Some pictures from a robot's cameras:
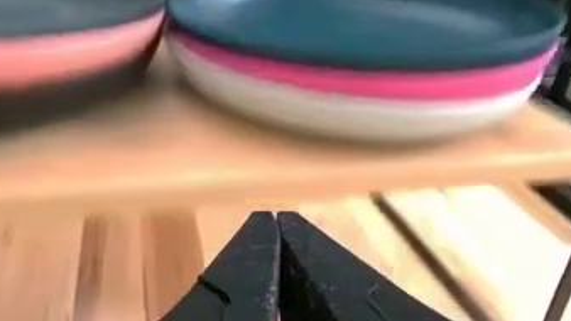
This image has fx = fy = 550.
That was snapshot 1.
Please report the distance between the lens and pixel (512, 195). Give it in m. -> 0.522 metres
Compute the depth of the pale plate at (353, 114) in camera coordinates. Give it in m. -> 0.225 metres
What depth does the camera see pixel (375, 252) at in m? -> 0.422 metres
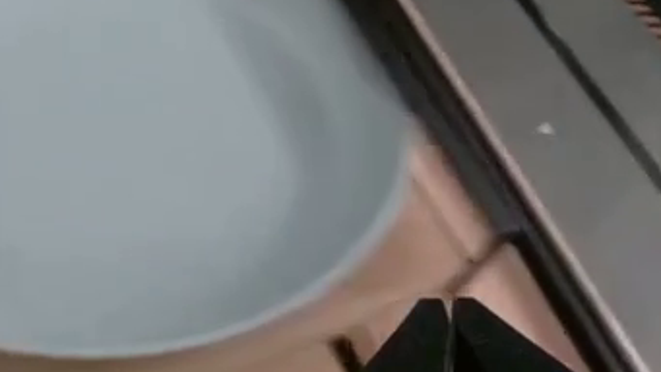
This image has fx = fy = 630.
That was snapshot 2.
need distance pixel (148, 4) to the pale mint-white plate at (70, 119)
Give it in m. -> 0.065 metres
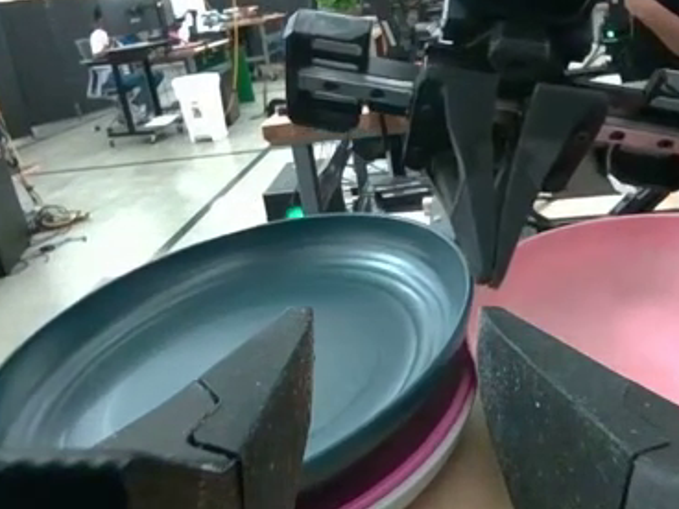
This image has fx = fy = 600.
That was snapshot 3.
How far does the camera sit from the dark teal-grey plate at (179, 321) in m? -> 0.307 metres
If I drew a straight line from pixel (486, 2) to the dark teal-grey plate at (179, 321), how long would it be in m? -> 0.207 metres
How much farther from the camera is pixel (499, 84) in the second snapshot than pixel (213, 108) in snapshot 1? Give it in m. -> 1.563 metres
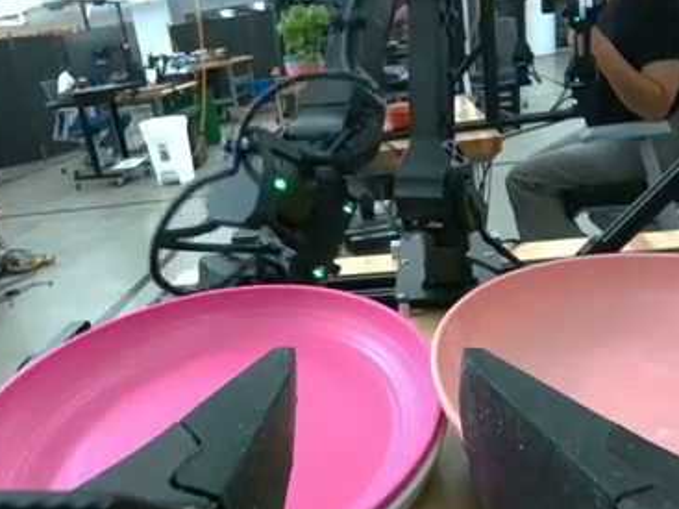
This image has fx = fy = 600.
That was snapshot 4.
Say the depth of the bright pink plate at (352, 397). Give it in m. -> 0.268 metres
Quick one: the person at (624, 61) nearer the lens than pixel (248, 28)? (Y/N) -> Y
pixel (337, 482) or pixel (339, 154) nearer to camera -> Pixel (337, 482)
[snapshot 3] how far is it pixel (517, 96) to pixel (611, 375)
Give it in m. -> 0.189 metres
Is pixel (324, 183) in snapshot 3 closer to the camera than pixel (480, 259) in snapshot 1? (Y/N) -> N
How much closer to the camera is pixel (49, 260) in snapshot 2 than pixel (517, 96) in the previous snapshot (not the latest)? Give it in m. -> 0.048 metres
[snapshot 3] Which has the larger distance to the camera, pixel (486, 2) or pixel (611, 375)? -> Pixel (486, 2)
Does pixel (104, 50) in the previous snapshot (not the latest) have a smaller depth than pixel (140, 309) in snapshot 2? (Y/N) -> N
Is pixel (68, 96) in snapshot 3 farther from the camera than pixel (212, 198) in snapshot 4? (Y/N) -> Y
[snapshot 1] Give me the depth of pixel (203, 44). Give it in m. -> 0.235 metres
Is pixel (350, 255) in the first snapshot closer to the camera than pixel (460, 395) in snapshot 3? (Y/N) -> Y
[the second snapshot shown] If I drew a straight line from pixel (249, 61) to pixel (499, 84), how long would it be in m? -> 1.674 metres
